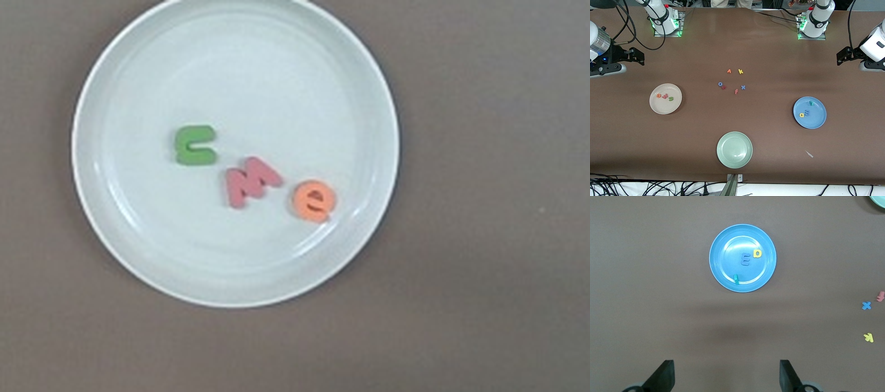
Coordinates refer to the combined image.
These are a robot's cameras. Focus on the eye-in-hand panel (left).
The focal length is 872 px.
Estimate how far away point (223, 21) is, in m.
0.522
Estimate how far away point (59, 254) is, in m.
0.574
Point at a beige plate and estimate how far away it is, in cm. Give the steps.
Position in the image: (122, 214)
Opposite edges: (72, 147), (400, 147)
Apparent size = 400 − 72 = 328 px
Real size ≈ 19.9 cm
Distance = focal length × real size / apparent size = 872 × 19.9 / 328 = 52.9 cm
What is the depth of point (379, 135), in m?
0.529
